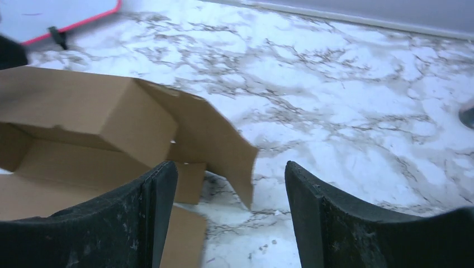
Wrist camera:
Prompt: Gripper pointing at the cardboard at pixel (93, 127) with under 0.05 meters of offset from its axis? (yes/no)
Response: no

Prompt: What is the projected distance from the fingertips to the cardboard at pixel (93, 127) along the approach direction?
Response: 1.3 inches

